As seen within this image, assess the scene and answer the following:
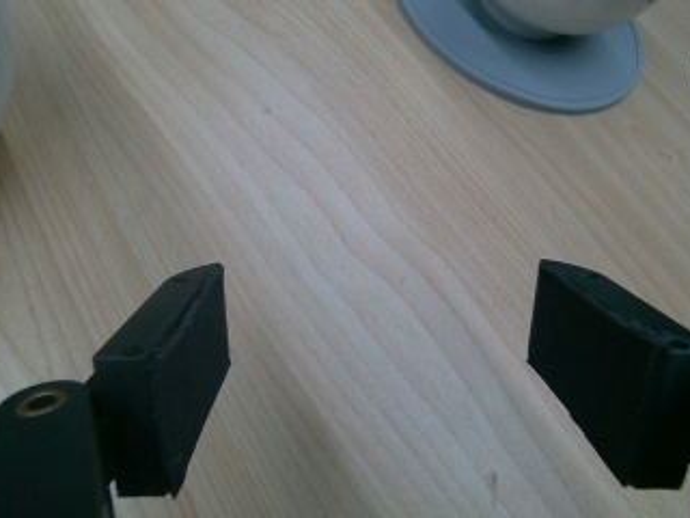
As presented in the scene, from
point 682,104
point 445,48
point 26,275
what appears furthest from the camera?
point 682,104

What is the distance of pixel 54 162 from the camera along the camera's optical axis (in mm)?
165

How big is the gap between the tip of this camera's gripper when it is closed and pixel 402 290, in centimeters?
6.8

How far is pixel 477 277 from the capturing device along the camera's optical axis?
0.190 metres

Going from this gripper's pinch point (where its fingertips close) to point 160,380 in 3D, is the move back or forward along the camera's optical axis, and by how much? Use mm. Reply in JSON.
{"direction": "back", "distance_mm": 48}

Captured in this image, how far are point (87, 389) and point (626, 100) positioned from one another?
30.1cm

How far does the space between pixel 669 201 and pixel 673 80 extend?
10.0cm

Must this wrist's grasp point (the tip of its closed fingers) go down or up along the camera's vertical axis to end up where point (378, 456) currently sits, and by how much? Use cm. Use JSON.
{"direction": "down", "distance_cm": 5.8}

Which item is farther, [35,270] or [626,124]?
[626,124]

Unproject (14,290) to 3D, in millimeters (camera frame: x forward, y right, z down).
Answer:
(145, -104, 10)

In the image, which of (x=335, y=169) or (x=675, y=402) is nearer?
(x=675, y=402)

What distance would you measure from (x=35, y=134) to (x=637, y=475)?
0.200m

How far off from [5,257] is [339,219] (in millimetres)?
114

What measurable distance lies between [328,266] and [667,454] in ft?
0.400

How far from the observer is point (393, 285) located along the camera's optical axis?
0.587 ft

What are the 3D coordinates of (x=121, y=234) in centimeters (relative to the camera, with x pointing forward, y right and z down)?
(16.1, -7.7, -0.9)

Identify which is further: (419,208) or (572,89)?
(572,89)

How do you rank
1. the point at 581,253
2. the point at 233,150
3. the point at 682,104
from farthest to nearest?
the point at 682,104
the point at 581,253
the point at 233,150

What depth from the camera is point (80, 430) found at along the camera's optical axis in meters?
0.056

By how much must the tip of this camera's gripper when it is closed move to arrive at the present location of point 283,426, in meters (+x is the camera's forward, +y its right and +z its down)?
(0.037, -0.028, 0.047)

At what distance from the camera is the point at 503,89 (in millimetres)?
236

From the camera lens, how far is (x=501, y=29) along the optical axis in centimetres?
25.4

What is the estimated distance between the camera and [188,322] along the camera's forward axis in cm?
7.5

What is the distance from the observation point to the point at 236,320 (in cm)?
15.9

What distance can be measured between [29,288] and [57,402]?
0.105 meters

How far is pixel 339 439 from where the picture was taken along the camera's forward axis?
0.498 feet

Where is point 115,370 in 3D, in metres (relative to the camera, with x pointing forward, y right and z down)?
(0.063, -0.031, 0.015)
